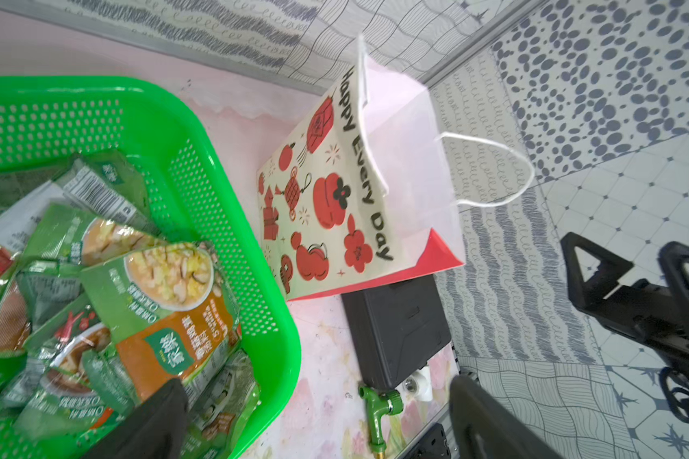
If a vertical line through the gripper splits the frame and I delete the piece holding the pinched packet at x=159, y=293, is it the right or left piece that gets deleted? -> Left
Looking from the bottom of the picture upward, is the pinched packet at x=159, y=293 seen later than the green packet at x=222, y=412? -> Yes
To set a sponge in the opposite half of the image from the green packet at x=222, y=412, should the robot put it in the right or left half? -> Right
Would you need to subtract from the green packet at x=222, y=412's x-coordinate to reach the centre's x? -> No
